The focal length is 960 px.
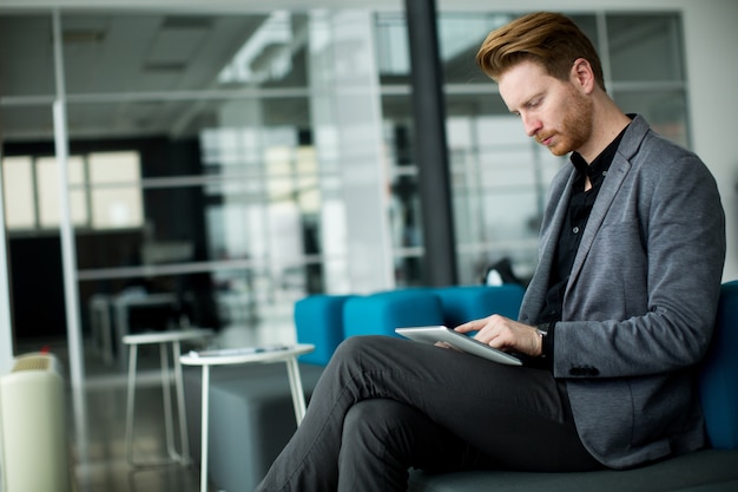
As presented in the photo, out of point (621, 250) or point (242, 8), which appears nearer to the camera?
point (621, 250)

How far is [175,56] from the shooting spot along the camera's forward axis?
10.0 meters

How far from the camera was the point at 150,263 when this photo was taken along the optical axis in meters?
10.1

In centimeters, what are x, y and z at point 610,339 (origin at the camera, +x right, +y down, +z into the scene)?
(50, 19, 199)

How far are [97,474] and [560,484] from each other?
11.2 ft

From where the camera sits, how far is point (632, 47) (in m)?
11.5

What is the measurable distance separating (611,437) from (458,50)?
928cm

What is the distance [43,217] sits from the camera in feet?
43.6

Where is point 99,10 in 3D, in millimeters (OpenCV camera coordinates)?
(-2682, -2348, 9523)

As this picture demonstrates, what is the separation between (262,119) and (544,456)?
8508mm

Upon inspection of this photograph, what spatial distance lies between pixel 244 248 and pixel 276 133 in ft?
4.20

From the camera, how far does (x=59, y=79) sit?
9477 millimetres

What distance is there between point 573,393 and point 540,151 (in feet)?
30.5

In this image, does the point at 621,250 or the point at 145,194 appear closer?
the point at 621,250

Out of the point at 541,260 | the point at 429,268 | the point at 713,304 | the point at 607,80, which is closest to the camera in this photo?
the point at 713,304

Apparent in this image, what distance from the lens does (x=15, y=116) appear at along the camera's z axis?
33.2 ft

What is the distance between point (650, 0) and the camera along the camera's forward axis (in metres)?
11.5

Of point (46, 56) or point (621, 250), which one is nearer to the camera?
point (621, 250)

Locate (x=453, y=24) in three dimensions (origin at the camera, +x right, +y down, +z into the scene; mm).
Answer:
(956, -2513, 10844)

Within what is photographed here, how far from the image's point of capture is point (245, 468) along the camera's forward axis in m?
3.53

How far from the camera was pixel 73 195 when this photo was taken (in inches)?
384

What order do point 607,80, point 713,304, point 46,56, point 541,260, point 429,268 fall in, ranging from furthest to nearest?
1. point 607,80
2. point 46,56
3. point 429,268
4. point 541,260
5. point 713,304

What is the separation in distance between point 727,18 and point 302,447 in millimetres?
11218
